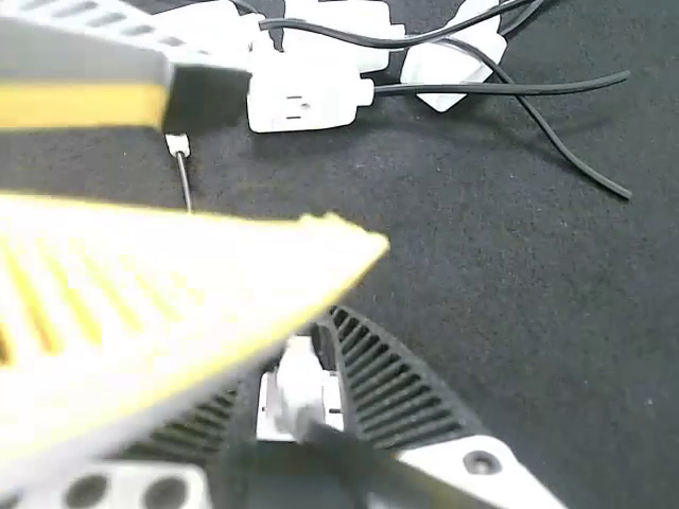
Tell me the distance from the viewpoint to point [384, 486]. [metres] Maybe 0.076 m.
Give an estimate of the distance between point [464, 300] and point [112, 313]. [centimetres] Roughly 16.7 cm.
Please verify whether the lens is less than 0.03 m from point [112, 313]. No.
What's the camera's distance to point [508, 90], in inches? It's 8.4 in away.
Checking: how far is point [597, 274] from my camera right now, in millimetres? Somewhere near 204 mm.
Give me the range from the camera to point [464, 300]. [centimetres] Around 19.4 cm.
